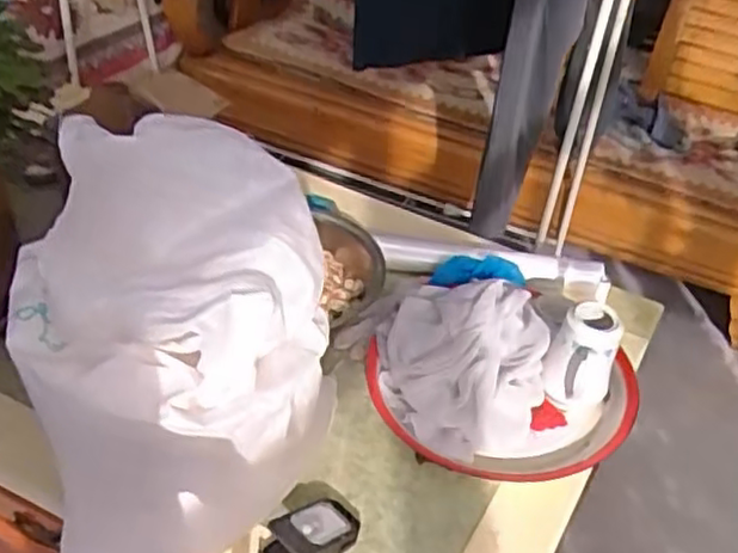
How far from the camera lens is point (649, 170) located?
189.8cm

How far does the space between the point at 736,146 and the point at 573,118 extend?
1.977 ft

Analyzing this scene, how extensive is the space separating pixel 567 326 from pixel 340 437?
34.6 centimetres

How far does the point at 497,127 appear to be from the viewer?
57.16 inches

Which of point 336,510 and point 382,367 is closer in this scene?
point 336,510

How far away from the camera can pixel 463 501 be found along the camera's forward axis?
0.993 metres

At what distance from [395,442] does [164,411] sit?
402 millimetres

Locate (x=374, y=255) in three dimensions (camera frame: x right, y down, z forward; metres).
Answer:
(0.011, -0.030, 1.305)

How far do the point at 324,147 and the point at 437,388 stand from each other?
1.223 metres

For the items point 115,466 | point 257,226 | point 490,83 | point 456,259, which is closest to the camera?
point 115,466

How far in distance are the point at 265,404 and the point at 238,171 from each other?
10.42 inches

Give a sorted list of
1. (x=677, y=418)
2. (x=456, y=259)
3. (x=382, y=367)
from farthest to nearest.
(x=677, y=418)
(x=456, y=259)
(x=382, y=367)

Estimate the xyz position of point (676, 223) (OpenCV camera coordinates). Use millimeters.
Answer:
(696, -115, 1793)

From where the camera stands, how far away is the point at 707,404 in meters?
1.774

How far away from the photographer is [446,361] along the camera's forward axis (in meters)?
1.086

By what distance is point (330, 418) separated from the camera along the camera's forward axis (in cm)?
107.7

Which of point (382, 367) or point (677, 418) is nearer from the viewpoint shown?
point (382, 367)

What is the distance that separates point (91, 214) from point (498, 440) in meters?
0.574

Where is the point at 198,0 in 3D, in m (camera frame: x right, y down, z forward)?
(-0.434, -0.699, 2.239)

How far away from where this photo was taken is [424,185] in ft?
6.904

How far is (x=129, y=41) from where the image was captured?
224.2 cm

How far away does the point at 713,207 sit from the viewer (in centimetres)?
176.7

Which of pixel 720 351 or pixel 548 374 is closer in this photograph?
pixel 548 374
